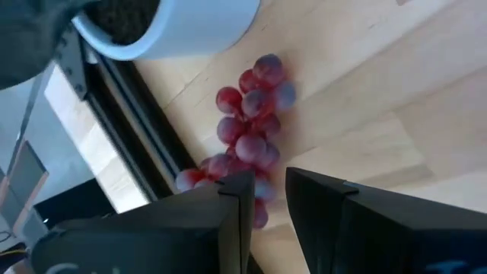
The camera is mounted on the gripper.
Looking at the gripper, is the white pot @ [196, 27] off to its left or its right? left
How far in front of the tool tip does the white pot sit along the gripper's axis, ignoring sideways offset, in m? 0.031
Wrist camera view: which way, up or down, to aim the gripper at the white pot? up
